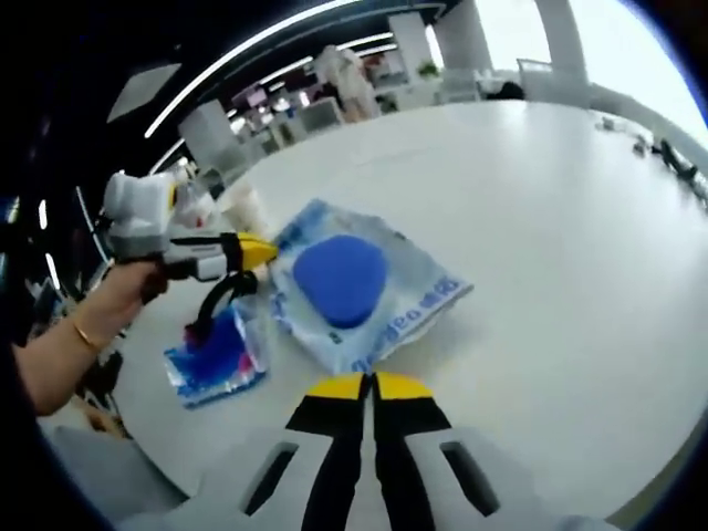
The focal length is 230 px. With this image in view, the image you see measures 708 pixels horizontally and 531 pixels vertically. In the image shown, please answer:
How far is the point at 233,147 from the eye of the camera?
7.577 feet

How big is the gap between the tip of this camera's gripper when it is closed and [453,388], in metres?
0.052

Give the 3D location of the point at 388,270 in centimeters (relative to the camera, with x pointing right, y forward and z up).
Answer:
(1.8, 18.4, -0.1)

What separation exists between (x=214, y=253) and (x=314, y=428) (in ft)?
0.652

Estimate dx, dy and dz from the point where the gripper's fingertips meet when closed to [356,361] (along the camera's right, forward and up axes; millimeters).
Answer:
(-17, 18, -5)

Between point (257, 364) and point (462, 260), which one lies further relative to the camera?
point (462, 260)

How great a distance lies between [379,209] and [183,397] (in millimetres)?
347

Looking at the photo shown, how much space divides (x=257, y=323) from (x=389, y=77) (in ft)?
18.230

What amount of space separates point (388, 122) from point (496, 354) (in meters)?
0.808

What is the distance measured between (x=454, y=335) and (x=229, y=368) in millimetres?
204

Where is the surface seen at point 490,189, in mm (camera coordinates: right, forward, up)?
(166, 267, 106)

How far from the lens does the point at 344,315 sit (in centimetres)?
17.0

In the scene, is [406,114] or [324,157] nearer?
[324,157]

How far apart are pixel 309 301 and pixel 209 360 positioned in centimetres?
13.3

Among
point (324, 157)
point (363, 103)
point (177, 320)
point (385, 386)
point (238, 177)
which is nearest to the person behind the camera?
point (385, 386)

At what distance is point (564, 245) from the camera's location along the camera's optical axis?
0.567 feet

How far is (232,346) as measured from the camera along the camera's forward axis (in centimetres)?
19.9

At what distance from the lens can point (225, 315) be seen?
196mm

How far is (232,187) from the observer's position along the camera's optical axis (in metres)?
0.774

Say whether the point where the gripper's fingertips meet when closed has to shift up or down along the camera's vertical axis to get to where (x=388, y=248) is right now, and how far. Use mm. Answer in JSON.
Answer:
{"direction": "up", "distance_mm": 73}

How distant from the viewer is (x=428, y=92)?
227.1 centimetres

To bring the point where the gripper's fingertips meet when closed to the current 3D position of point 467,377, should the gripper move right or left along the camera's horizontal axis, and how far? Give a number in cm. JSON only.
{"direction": "right", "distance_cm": 5.7}

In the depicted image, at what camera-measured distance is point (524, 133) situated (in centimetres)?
38.7

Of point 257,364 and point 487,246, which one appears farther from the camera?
point 487,246

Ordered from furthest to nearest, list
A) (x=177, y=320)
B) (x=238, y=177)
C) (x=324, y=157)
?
1. (x=238, y=177)
2. (x=324, y=157)
3. (x=177, y=320)

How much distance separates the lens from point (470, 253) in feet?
0.679

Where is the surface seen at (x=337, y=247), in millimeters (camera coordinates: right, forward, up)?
(-25, 217, 21)
